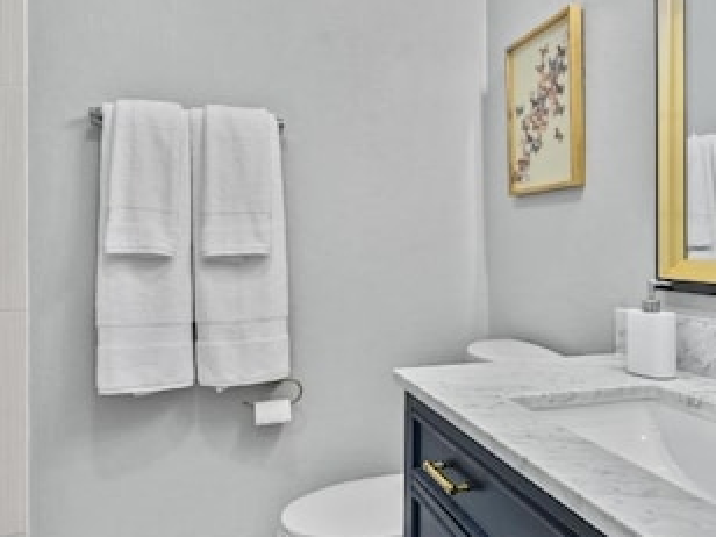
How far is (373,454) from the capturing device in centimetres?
208

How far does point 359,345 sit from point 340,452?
0.34 meters

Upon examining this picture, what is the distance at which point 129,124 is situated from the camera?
1.77m

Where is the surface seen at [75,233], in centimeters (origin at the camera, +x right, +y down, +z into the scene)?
(-77, -10, 184)

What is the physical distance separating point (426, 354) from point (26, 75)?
141 cm

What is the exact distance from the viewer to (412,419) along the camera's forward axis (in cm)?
118

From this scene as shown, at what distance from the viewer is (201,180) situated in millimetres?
1845

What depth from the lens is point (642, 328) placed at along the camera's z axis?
118cm

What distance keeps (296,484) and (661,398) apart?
124 cm

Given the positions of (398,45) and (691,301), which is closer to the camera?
(691,301)

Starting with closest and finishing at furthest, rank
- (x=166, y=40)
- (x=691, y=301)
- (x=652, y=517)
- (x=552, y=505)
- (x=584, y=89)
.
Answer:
(x=652, y=517), (x=552, y=505), (x=691, y=301), (x=584, y=89), (x=166, y=40)

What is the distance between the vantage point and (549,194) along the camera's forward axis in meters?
1.76

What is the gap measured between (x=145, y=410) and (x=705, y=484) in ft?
4.79

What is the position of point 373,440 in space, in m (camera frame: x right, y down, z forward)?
(0.06, 0.55, 2.07)

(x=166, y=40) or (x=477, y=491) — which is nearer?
(x=477, y=491)

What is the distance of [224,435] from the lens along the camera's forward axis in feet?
6.39

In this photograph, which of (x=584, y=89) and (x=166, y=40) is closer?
(x=584, y=89)

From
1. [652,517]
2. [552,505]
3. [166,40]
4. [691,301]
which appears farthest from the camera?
[166,40]

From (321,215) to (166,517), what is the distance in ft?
3.24

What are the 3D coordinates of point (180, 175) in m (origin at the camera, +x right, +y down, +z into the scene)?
(-0.49, -0.26, 1.81)

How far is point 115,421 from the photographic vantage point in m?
1.86

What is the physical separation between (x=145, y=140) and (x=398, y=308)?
911 mm

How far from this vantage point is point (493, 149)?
2.10 m
